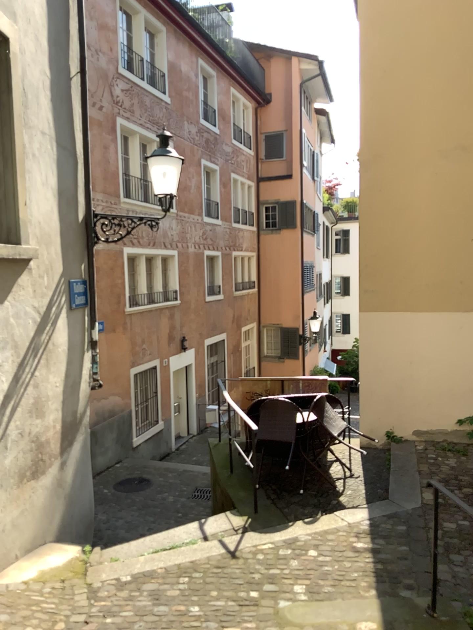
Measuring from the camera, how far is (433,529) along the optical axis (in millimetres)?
3172

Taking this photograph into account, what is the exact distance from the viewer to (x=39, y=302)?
15.4ft

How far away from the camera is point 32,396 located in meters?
4.53

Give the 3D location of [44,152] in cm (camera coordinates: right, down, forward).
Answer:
(-178, -148, 476)

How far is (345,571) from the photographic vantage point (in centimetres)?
380

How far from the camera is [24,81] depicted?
4285 millimetres

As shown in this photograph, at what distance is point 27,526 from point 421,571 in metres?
3.22

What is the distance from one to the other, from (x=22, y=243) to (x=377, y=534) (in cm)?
388

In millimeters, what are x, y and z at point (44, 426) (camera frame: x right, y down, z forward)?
(-1837, 1072, 4926)

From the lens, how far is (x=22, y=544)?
436 centimetres

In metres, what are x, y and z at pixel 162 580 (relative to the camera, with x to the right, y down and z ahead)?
(-0.54, 1.93, 3.74)

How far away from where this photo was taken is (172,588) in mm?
3551

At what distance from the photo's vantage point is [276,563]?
406 centimetres

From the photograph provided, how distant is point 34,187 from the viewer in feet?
14.8
